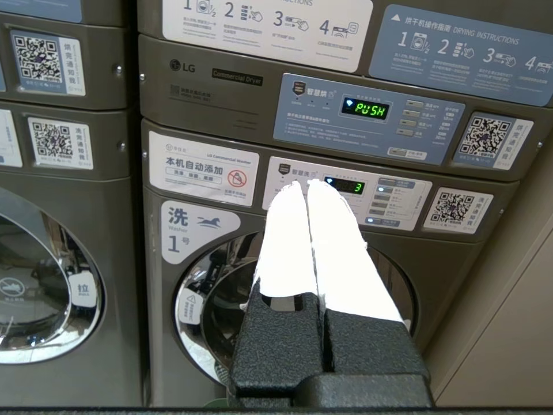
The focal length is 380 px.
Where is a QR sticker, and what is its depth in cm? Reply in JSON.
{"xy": [38, 53], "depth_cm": 57.2}
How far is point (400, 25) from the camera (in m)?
0.509
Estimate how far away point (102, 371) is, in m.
1.003
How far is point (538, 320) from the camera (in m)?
0.805
